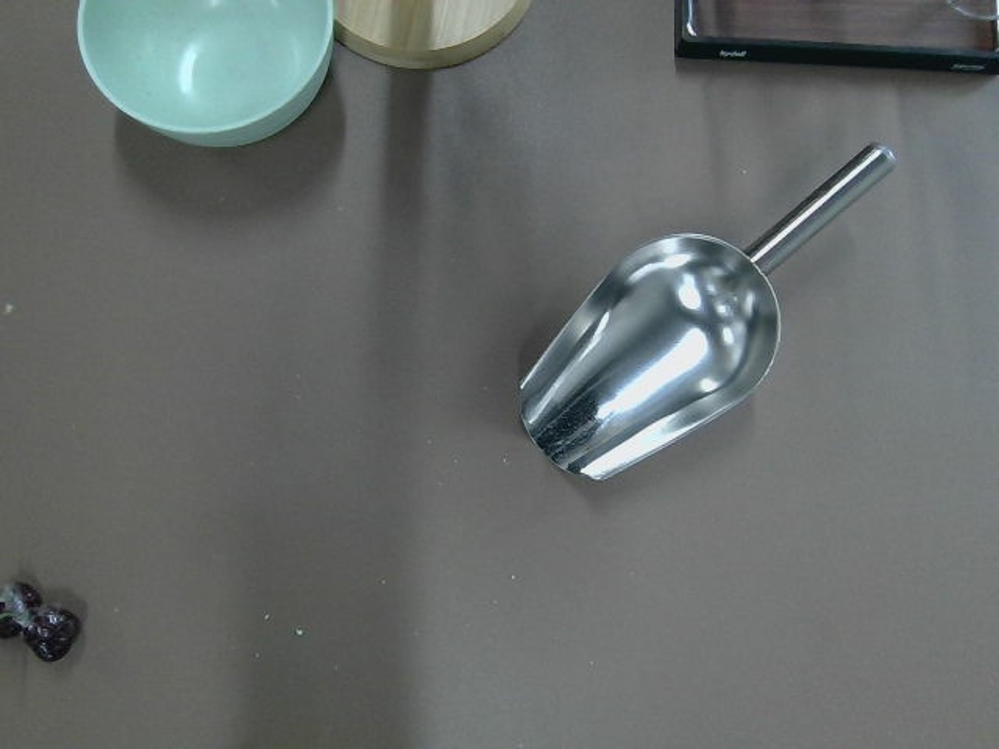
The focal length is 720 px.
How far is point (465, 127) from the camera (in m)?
0.437
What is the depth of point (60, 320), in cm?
41.0
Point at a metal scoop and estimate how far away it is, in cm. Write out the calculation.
Pixel: (671, 342)
Edges: (655, 240), (774, 358)
Span in the image = √((774 - 655)² + (358 - 240)²) = 168 px
True span ≈ 8.8 cm
Distance = focal length · true span / span in the image = 720 · 8.8 / 168 = 37.7 cm
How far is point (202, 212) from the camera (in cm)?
42.3
